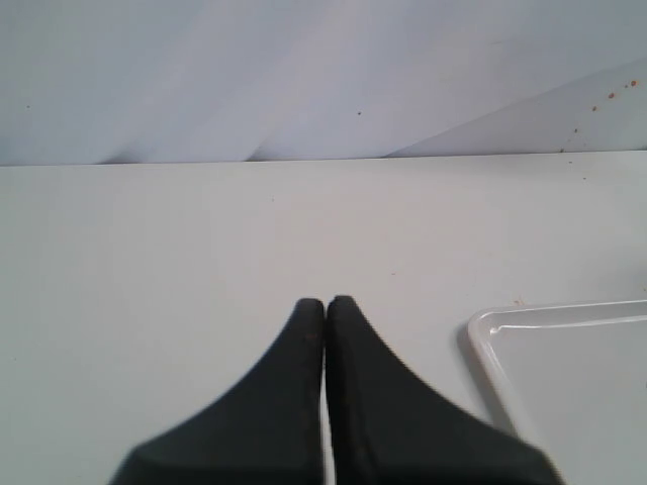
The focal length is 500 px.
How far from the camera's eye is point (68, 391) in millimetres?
357

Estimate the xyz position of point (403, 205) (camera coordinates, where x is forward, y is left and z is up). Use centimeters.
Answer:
(57.8, -9.6, 1.7)

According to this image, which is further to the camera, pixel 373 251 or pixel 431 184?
pixel 431 184

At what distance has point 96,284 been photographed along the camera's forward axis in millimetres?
461

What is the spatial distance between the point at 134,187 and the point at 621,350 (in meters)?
0.542

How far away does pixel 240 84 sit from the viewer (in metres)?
0.620

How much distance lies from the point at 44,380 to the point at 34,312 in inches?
3.37

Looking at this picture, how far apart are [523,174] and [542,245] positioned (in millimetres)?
166

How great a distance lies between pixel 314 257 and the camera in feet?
1.613

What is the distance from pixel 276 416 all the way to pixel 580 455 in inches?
12.17

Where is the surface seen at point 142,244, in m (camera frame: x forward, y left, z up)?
(0.518, 0.186, -0.025)

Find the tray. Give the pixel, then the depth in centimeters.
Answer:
(483,333), 39.1 centimeters

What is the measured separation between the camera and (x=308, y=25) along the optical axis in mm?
584

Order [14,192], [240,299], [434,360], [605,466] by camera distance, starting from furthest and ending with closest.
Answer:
[14,192] > [240,299] > [434,360] > [605,466]

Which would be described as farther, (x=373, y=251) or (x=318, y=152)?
(x=318, y=152)

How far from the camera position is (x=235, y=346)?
0.391 meters

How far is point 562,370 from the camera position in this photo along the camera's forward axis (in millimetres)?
363

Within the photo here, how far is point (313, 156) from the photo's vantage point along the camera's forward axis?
0.695 meters
